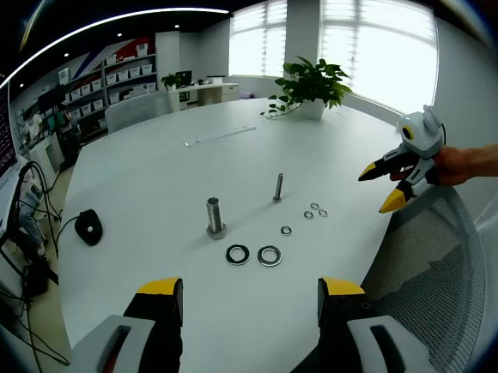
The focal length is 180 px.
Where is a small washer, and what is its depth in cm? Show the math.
Pixel: (233, 248)
Edges: (226, 255), (249, 255)
Apparent size = 249 - 226 = 23 px
Actual size: about 3.5 cm
Distance from the camera = focal length * actual size / apparent size = 180 * 3.5 / 23 = 27.4 cm
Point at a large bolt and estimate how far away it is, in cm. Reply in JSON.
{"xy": [215, 231], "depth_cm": 27.5}
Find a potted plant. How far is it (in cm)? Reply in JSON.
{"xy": [313, 89], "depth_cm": 77.5}
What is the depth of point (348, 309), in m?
0.067
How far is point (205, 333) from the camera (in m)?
0.175
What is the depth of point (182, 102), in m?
3.140
